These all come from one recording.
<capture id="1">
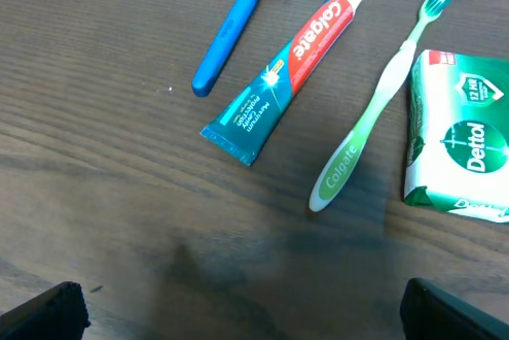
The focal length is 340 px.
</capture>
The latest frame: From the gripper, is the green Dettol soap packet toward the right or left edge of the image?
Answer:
right
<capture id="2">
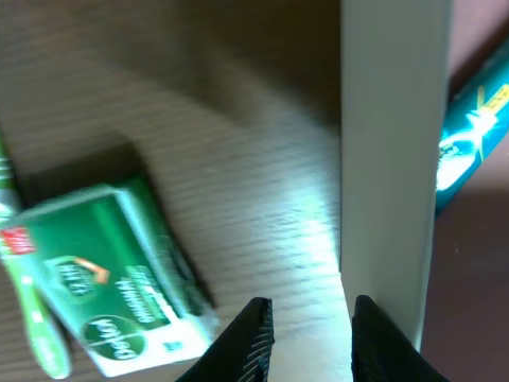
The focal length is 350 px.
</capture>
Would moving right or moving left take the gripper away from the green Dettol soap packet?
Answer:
right
